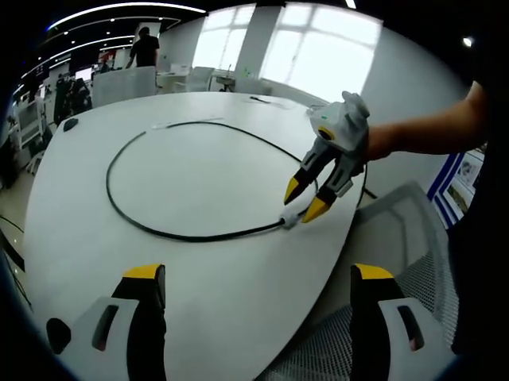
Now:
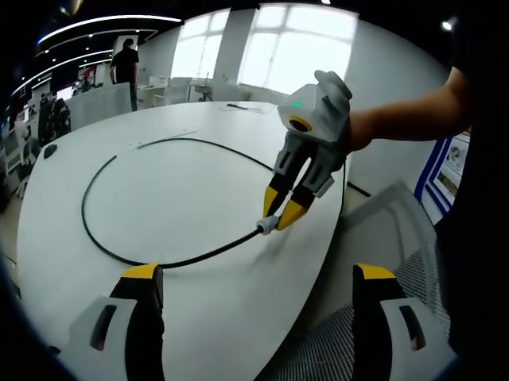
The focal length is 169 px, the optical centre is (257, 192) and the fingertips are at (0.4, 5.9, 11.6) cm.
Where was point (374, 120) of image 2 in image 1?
[394, 134]
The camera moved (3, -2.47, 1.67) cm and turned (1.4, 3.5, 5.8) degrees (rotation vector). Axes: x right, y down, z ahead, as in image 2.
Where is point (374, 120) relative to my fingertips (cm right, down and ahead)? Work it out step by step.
Match in image 1: (394, 134)
Lens distortion: too large to triangulate
Estimated depth ~ 18.4 cm
Right of the camera ~ 16.9 cm
Down from the camera ~ -10.5 cm
From the fingertips = (right, down, depth) - fingertips = (16.9, -10.5, 18.4) - (0.4, 5.9, 11.6) = (16.5, -16.4, 6.8) cm
Is that point where the fingertips would close? no
